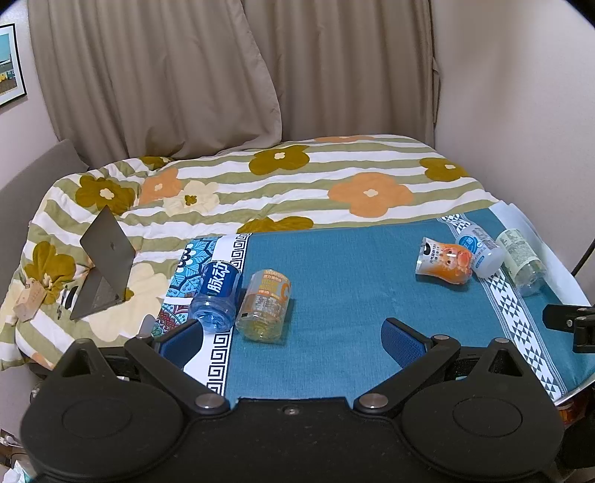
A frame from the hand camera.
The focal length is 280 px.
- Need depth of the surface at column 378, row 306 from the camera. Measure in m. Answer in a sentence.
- From the lens, the surface at column 378, row 306 is about 0.379 m away.
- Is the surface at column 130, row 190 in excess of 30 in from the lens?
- yes
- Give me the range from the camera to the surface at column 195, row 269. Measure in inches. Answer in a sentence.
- The surface at column 195, row 269 sits 18.9 in from the camera.
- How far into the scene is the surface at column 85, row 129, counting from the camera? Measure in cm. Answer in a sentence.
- Along the camera's viewing axis, the surface at column 85, row 129 is 117.8 cm out.
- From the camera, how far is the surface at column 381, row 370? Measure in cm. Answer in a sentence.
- In camera coordinates, the surface at column 381, row 370 has a depth of 30.9 cm.
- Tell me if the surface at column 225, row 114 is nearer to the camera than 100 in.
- yes
